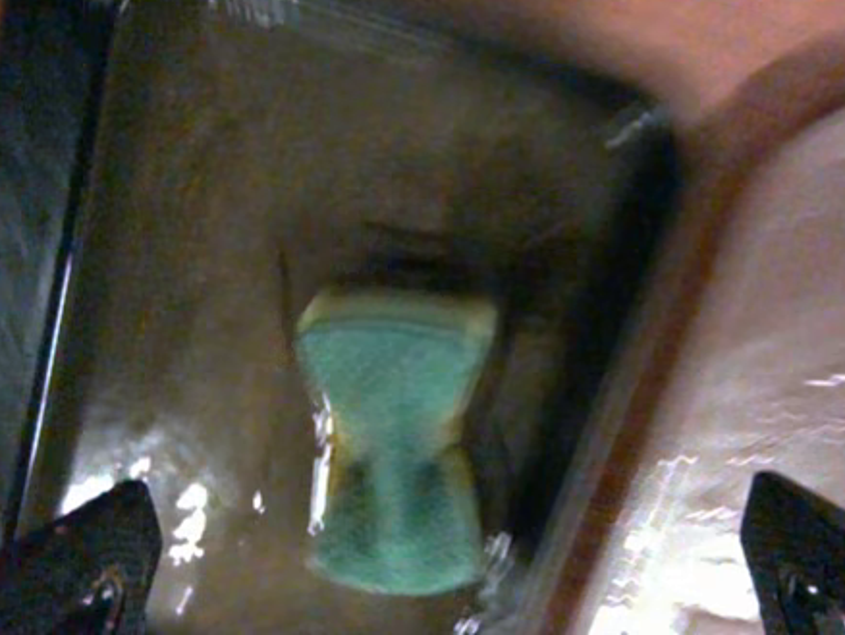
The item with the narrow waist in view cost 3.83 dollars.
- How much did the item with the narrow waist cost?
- The item with the narrow waist cost 3.83 dollars.
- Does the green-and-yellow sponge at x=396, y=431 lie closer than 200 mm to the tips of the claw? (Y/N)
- Y.
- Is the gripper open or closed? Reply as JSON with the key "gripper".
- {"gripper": "open"}
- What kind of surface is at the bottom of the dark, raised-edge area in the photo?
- A shiny, brownish surface
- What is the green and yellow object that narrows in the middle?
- A sponge
